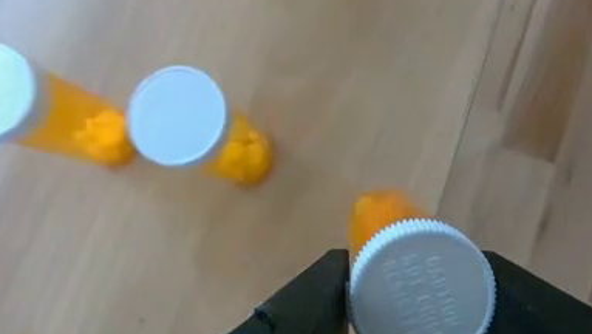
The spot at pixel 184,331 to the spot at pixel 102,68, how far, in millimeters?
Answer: 108 mm.
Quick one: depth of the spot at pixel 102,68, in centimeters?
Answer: 21.4 cm.
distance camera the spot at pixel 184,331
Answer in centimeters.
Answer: 19.3 cm.
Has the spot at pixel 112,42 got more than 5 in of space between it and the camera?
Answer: Yes.
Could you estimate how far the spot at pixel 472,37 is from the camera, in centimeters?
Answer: 18.5 cm.
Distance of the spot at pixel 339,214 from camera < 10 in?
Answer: Yes.
